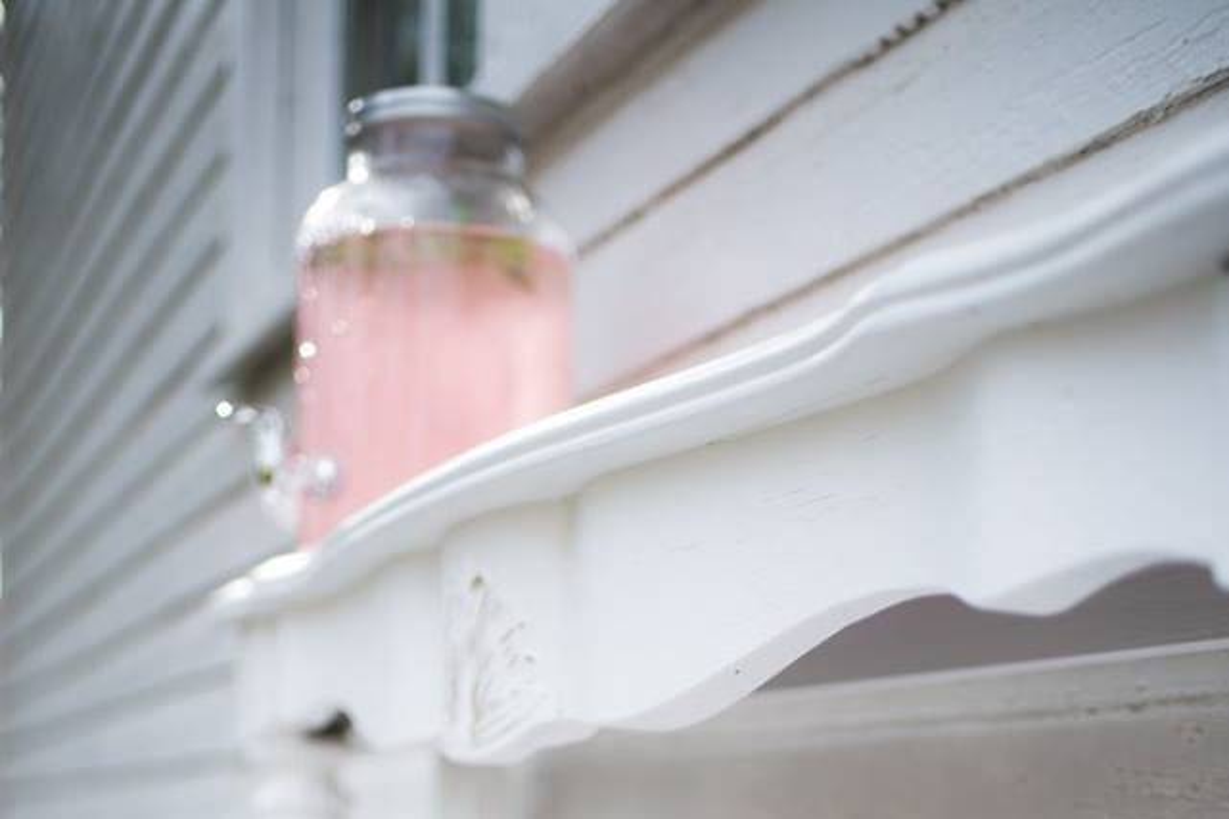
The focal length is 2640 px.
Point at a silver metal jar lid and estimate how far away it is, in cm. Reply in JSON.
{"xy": [430, 110], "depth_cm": 162.3}
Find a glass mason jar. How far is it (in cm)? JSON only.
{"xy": [424, 298], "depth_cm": 156.2}
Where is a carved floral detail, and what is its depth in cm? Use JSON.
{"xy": [489, 666], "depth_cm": 112.5}
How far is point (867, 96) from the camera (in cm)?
139.9
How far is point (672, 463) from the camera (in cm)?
100.8
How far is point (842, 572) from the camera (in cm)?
92.8
